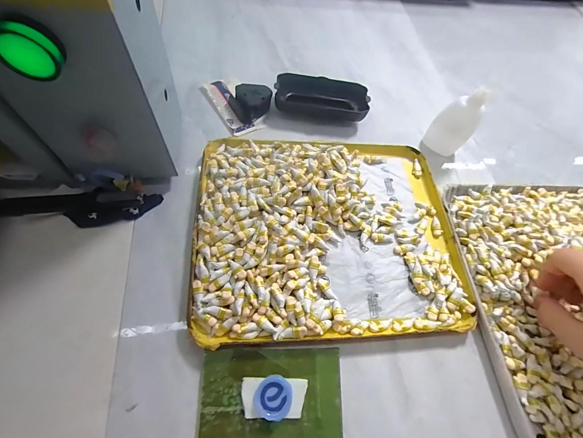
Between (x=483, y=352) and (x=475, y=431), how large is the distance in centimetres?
5.9

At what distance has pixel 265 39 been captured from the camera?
401 millimetres

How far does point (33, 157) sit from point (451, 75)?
518 mm

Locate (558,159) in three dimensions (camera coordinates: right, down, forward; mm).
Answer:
(356, -79, 371)

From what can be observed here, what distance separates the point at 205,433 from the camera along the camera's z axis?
0.192m

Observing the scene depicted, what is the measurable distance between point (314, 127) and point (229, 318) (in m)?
0.240

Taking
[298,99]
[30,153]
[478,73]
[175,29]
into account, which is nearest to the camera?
[30,153]

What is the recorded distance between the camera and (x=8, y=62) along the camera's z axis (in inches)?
5.87

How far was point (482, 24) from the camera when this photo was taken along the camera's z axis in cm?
48.8

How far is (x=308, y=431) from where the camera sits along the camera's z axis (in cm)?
19.9

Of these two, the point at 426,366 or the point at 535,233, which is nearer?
the point at 426,366

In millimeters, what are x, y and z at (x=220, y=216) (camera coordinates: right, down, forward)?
(-65, -2, 253)

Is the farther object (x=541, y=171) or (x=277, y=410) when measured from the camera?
(x=541, y=171)

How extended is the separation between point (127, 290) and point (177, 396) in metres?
0.093

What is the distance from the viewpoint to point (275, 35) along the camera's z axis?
40.7 cm

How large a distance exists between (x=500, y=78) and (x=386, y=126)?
0.755ft

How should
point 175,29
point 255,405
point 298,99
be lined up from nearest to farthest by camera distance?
point 255,405
point 298,99
point 175,29

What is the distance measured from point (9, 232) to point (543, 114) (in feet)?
2.113

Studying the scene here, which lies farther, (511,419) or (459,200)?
(459,200)

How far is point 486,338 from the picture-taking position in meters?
0.237

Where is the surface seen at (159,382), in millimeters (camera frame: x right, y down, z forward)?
(-96, 119, 204)

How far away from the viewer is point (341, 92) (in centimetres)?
34.4

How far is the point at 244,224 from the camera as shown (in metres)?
0.248
